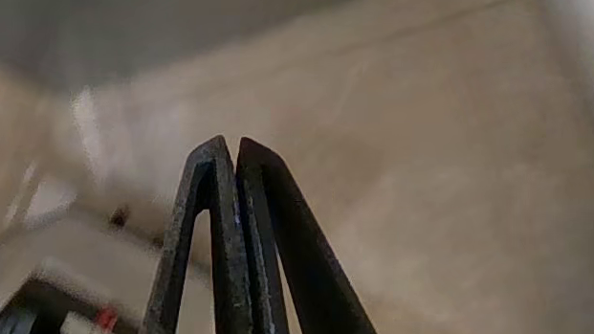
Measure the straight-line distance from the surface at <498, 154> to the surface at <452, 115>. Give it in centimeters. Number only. 9.6
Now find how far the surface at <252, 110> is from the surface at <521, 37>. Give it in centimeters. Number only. 44.7
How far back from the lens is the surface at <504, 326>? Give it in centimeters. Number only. 108.4
